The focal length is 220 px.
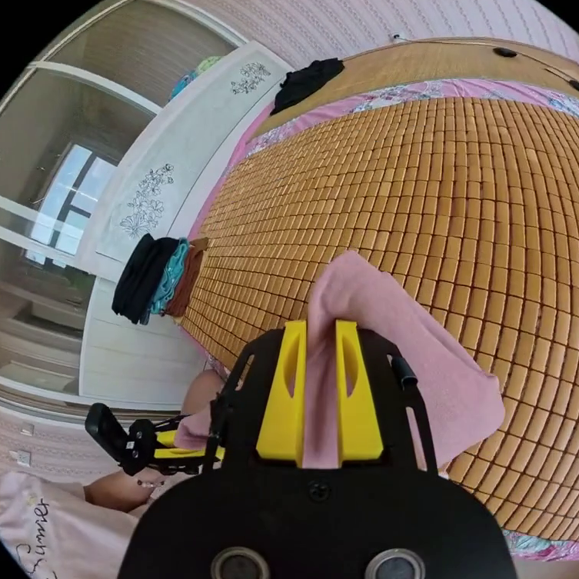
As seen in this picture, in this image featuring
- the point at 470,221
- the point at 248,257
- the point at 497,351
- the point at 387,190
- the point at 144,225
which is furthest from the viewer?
the point at 144,225

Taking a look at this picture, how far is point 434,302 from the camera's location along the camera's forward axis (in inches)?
10.52

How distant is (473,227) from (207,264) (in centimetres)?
82.1

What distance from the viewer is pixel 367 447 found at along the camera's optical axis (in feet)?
0.167

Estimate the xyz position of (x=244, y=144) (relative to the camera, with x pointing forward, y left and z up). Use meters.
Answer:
(1.204, 0.303, 0.904)

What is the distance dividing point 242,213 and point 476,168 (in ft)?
2.342

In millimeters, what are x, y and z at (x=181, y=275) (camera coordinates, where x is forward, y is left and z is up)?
(778, 409, 61)

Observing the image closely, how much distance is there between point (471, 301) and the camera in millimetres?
230

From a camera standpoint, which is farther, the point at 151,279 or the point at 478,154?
the point at 151,279

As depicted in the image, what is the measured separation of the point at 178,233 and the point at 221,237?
464mm

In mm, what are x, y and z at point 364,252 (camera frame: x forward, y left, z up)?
(379, -133, 70)

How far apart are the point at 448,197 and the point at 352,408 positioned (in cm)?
40.5

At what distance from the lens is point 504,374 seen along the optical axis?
0.168 m

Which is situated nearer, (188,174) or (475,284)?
(475,284)

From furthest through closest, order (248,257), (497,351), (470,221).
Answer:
(248,257) → (470,221) → (497,351)

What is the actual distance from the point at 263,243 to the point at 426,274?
43.3 cm

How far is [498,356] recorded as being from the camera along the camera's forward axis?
18.2 centimetres

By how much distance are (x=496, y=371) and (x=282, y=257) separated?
47.2 centimetres

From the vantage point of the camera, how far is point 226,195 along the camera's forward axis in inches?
39.34

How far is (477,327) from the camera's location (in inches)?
8.43

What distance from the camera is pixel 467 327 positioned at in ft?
0.736

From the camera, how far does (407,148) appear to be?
0.399 metres

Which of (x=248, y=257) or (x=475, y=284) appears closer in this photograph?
(x=475, y=284)
